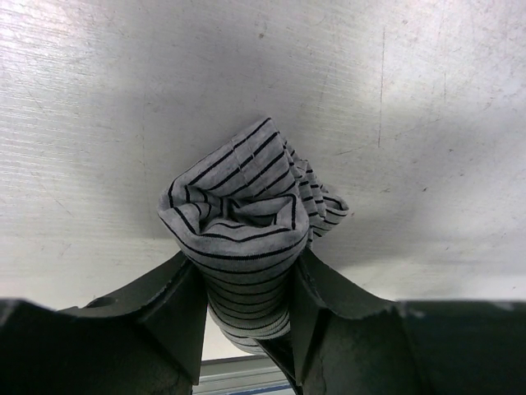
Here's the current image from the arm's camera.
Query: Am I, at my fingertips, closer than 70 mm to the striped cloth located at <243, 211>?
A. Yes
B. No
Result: A
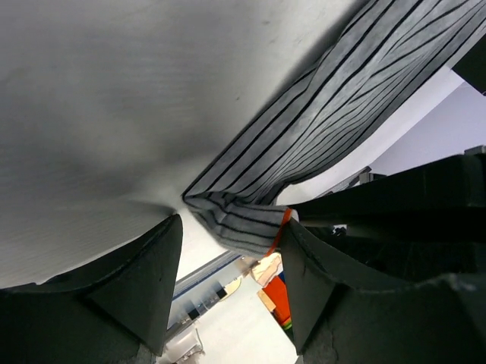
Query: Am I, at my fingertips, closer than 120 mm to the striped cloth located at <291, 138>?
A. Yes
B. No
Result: A
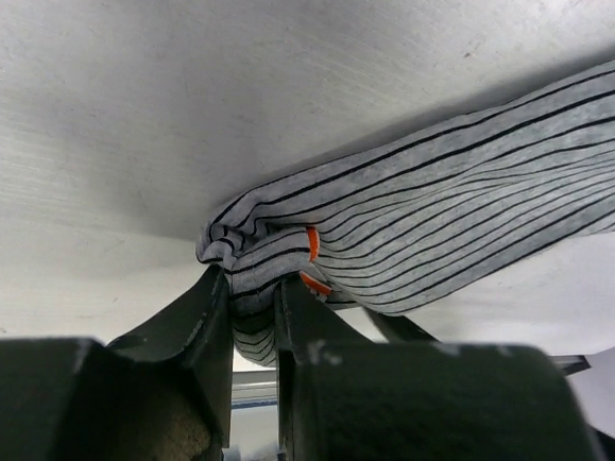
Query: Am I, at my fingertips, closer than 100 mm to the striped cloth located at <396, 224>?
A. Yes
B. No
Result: A
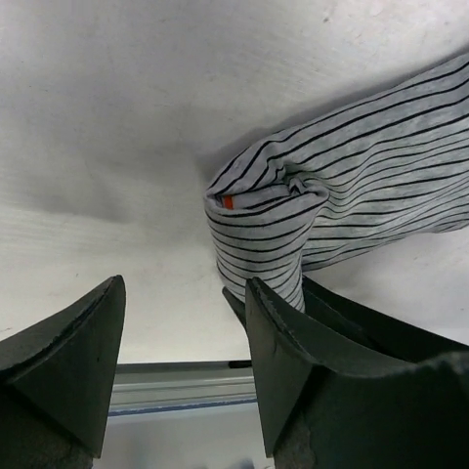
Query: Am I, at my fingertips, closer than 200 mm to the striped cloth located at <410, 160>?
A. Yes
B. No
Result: A
